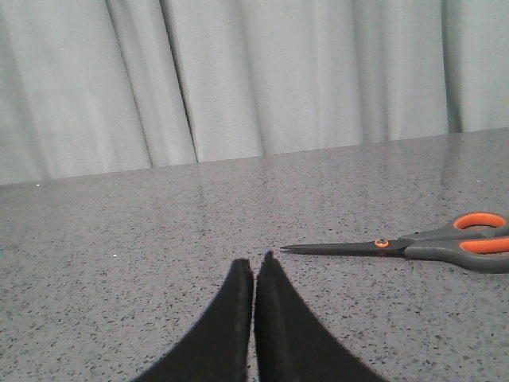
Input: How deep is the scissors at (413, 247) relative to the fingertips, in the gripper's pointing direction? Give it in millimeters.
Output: 163 millimeters.
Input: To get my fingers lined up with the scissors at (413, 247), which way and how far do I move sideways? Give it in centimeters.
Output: 12.3 centimeters to the right.
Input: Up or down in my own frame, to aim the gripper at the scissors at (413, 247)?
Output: Down.
